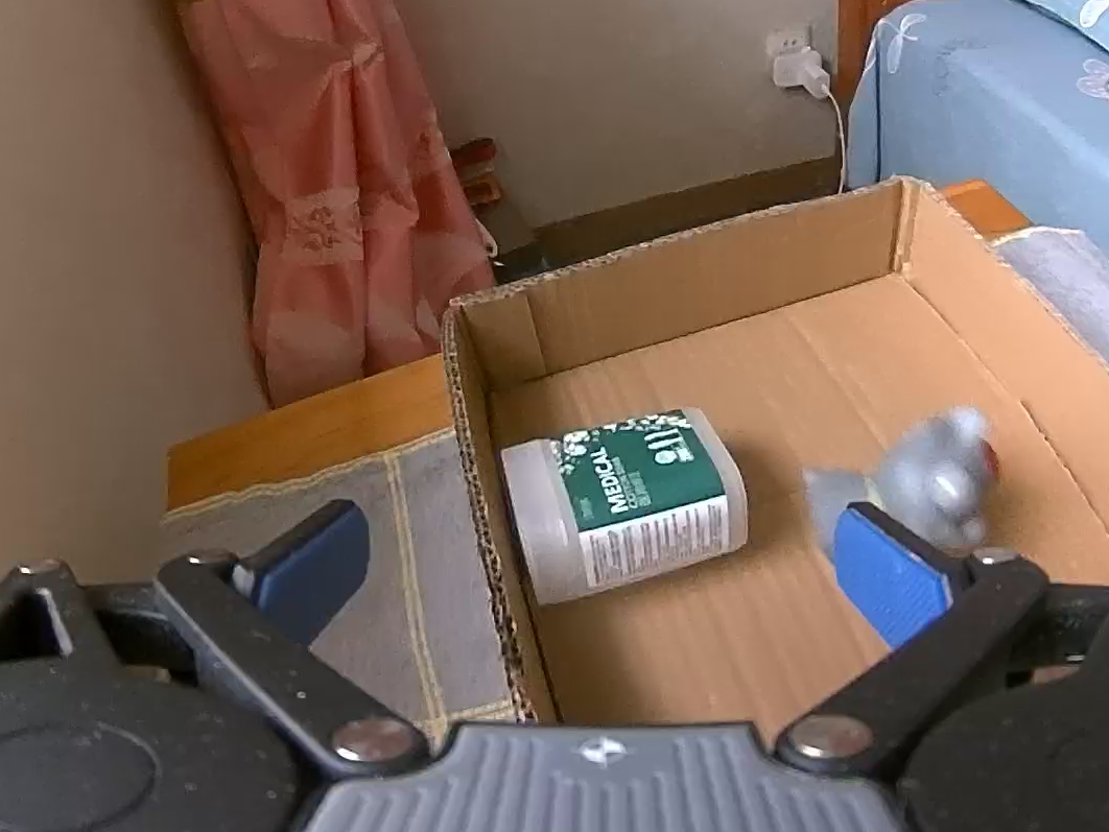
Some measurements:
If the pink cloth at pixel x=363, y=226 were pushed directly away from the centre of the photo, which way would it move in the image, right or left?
left
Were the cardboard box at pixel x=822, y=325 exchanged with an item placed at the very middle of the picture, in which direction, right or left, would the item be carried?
right
